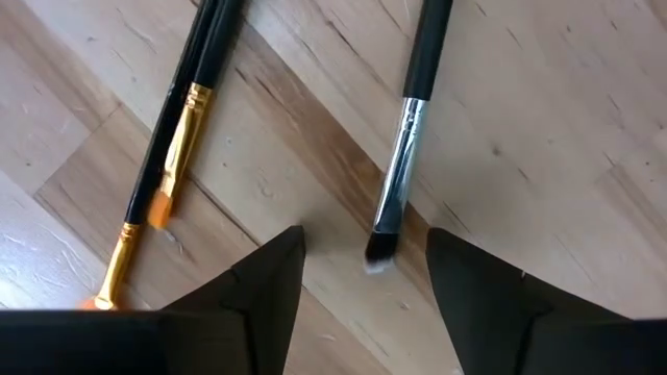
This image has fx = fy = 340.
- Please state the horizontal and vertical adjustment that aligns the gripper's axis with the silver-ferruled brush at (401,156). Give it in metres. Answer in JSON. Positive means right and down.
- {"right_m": 0.010, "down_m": -0.031}
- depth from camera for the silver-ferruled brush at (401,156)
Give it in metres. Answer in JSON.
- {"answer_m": 0.101}
